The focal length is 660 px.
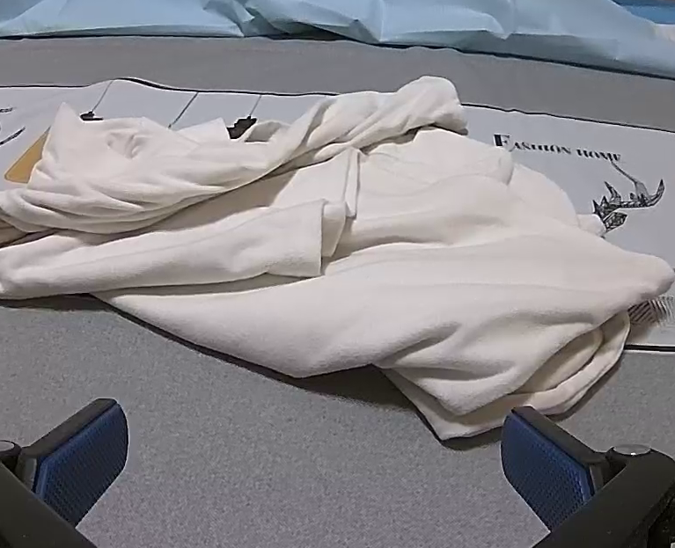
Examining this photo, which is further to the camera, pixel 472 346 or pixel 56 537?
pixel 472 346

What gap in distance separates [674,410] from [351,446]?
194mm

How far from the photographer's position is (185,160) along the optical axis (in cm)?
44.6

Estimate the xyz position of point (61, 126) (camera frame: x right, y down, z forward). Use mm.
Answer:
(-220, -118, 487)

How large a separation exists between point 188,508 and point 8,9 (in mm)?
832

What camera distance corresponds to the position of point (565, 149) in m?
0.58

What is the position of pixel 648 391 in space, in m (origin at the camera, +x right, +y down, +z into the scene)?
(0.187, 0.071, 0.363)

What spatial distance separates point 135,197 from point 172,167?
33 millimetres

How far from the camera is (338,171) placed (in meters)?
0.49

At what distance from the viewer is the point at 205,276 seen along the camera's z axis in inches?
15.70

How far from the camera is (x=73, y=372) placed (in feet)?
1.20

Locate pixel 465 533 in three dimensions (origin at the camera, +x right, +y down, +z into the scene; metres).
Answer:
(0.061, 0.124, 0.295)

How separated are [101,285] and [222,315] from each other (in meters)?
0.09

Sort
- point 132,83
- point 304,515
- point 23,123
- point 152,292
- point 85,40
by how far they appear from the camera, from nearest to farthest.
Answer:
point 304,515 → point 152,292 → point 23,123 → point 132,83 → point 85,40

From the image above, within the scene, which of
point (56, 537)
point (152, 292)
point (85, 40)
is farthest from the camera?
point (85, 40)

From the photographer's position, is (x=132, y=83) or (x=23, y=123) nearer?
(x=23, y=123)

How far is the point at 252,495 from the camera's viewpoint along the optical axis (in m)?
0.31

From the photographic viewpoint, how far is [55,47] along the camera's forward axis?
77.4 centimetres

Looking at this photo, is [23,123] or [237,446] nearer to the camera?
[237,446]

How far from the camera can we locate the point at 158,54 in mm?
742

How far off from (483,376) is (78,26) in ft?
2.46

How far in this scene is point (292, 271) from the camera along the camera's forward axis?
0.39 metres

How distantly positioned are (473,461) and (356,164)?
0.863 feet
